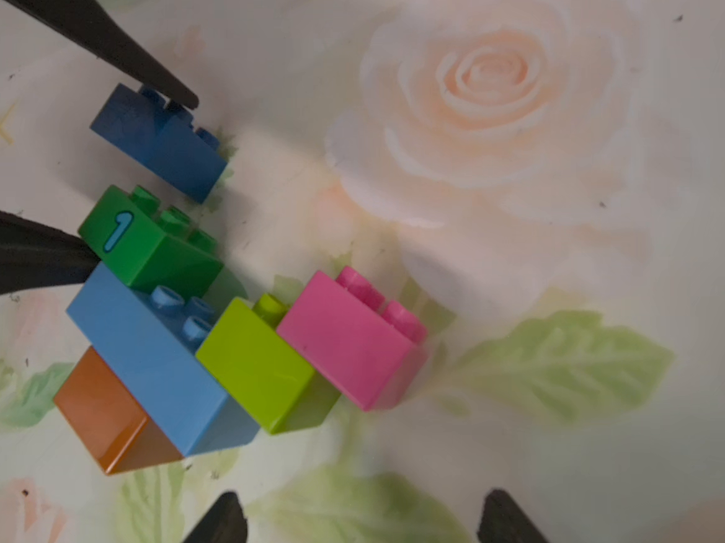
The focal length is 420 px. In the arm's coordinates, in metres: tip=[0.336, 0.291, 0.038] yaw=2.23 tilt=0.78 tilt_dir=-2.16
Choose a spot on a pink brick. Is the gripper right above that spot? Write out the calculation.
Pink brick: pixel (362, 346)
Spot straight below the gripper: (394, 480)
Offset right in the image ≈ -0.001 m
Offset up in the image ≈ 0.034 m
Image right, in the arm's axes = (cos(yaw), sin(yaw)) = (cos(2.23), sin(2.23)) = (-0.612, 0.790)
Image up, in the arm's axes = (-sin(yaw), cos(yaw)) = (-0.790, -0.612)
Move = offset right · image right + offset up · image up = -0.001 · (-0.612, 0.790) + 0.034 · (-0.790, -0.612) = (-0.026, -0.022) m
New position = tip + move = (0.336, 0.291) + (-0.026, -0.022) = (0.310, 0.269) m
Length of the move = √((-0.026)² + (-0.022)²) = 0.034 m
Lined up (within 0.02 m)? 0.034 ≥ 0.02, so no
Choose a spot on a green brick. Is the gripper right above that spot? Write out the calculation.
Green brick: pixel (147, 245)
Spot straight below the gripper: (394, 480)
Offset right in the image ≈ -0.070 m
Offset up in the image ≈ 0.065 m
Image right, in the arm's axes = (cos(yaw), sin(yaw)) = (cos(2.23), sin(2.23)) = (-0.612, 0.790)
Image up, in the arm's axes = (-sin(yaw), cos(yaw)) = (-0.790, -0.612)
Move = offset right · image right + offset up · image up = -0.070 · (-0.612, 0.790) + 0.065 · (-0.790, -0.612) = (-0.009, -0.095) m
New position = tip + move = (0.336, 0.291) + (-0.009, -0.095) = (0.327, 0.196) m
Length of the move = √((-0.009)² + (-0.095)²) = 0.095 m
Lined up (within 0.02 m)? 0.095 ≥ 0.02, so no
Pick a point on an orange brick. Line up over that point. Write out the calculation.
Orange brick: pixel (126, 444)
Spot straight below the gripper: (394, 480)
Offset right in the image ≈ -0.072 m
Offset up in the image ≈ 0.009 m
Image right, in the arm's axes = (cos(yaw), sin(yaw)) = (cos(2.23), sin(2.23)) = (-0.612, 0.790)
Image up, in the arm's axes = (-sin(yaw), cos(yaw)) = (-0.790, -0.612)
Move = offset right · image right + offset up · image up = -0.072 · (-0.612, 0.790) + 0.009 · (-0.790, -0.612) = (0.037, -0.062) m
New position = tip + move = (0.336, 0.291) + (0.037, -0.062) = (0.373, 0.229) m
Length of the move = √(0.037² + (-0.062)²) = 0.072 m
Lined up to begin with (within 0.02 m)? 0.072 ≥ 0.02, so no
